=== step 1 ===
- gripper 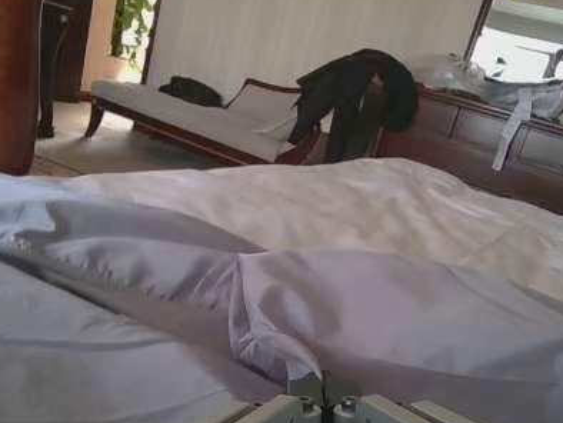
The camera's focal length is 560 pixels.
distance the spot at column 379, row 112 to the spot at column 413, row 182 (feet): 6.1
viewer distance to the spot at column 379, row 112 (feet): 10.1
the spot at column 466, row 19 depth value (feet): 10.9
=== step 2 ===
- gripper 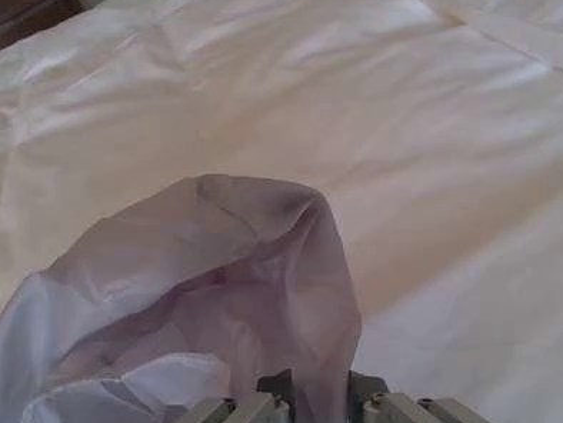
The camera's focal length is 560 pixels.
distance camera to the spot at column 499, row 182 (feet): 1.2
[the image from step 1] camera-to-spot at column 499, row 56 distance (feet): 10.6
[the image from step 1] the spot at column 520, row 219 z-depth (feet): 4.1
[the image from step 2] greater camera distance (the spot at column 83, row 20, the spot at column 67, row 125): spot at column 83, row 20
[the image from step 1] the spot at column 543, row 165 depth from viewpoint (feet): 9.0
